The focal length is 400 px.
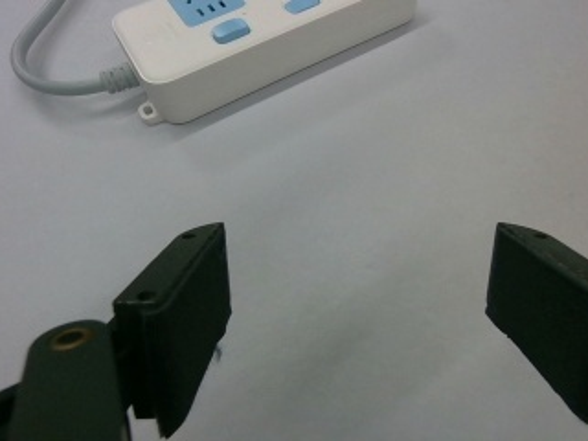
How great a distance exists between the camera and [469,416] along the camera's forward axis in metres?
0.132

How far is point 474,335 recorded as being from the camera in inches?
5.72

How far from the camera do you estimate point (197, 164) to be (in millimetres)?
203

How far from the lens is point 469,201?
175 millimetres

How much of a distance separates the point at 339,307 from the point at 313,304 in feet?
0.034

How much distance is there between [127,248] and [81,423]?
14.0 centimetres

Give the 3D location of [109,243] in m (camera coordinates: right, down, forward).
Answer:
(-0.082, 0.010, 0.185)

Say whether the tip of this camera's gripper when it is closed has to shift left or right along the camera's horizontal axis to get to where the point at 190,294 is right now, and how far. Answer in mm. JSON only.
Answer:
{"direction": "left", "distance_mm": 39}

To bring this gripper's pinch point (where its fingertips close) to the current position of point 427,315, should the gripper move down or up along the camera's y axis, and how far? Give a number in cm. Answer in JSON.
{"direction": "down", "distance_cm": 2.9}

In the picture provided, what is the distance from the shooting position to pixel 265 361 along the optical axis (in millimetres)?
150

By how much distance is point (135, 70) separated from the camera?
204mm

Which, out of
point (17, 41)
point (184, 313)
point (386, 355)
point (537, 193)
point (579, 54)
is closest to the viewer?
point (184, 313)

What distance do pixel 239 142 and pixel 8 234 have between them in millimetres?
114

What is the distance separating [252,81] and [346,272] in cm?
11.7

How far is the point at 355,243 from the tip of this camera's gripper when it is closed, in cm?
5.9

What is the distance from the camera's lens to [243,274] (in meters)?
0.169

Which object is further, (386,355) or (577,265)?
(386,355)

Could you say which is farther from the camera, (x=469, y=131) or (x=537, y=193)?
(x=469, y=131)

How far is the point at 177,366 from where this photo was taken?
0.236 ft

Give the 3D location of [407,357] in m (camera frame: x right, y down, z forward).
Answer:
(0.042, 0.051, 0.145)

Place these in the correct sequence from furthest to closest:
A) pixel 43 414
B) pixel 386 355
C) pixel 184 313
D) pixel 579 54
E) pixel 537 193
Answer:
pixel 579 54 > pixel 537 193 > pixel 386 355 > pixel 184 313 > pixel 43 414

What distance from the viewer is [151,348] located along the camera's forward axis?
2.71 inches

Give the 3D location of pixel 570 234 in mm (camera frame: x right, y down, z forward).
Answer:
(119, 6, 162)

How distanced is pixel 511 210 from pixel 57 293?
0.199m

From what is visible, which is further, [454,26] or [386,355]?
[454,26]

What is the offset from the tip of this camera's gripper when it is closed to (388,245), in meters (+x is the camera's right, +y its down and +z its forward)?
(0.021, 0.003, 0.056)
